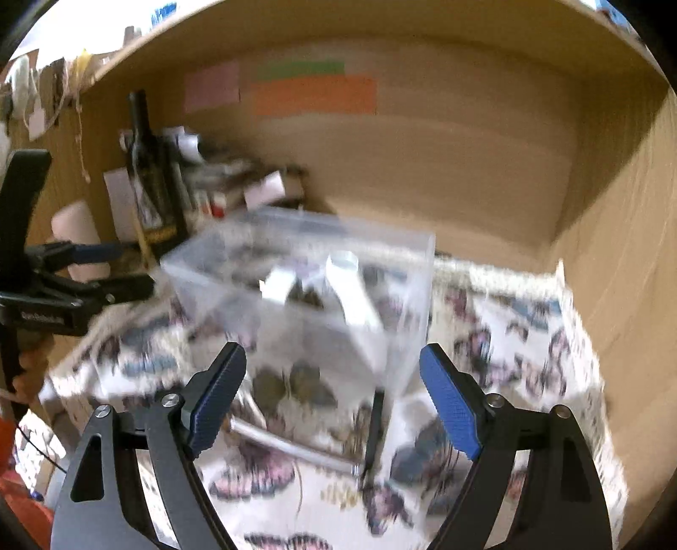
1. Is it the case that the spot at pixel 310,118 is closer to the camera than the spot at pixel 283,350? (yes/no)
No
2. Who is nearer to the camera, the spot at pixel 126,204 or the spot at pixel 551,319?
The spot at pixel 551,319
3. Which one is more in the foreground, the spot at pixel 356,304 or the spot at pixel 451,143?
The spot at pixel 356,304
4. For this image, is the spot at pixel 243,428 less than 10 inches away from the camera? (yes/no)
Yes
